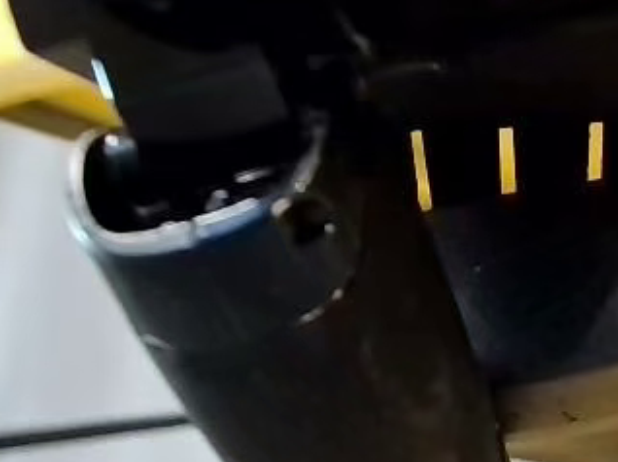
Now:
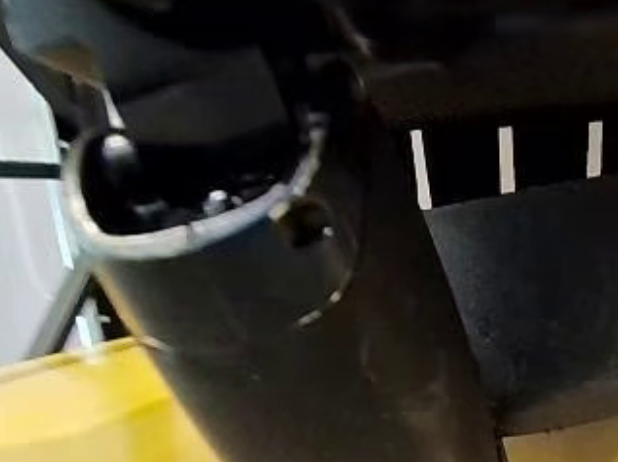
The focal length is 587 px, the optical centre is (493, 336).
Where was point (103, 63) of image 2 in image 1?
on the gripper
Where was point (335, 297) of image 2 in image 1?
on the gripper
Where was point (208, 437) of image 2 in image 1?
on the gripper
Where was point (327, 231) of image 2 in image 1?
on the gripper
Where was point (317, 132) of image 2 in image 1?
on the gripper
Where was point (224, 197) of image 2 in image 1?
on the gripper
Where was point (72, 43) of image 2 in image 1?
on the gripper
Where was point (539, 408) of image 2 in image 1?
on the gripper
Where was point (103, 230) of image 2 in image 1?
on the gripper
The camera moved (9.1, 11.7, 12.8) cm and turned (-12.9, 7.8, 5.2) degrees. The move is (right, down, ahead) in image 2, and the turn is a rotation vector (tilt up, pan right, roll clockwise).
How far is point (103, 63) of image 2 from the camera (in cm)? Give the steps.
Match in image 1: it moves with the camera, so can't triangulate
Depth ≈ 5.4 cm
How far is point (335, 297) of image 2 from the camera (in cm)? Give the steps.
Match in image 1: it moves with the camera, so can't triangulate
Depth ≈ 5.7 cm
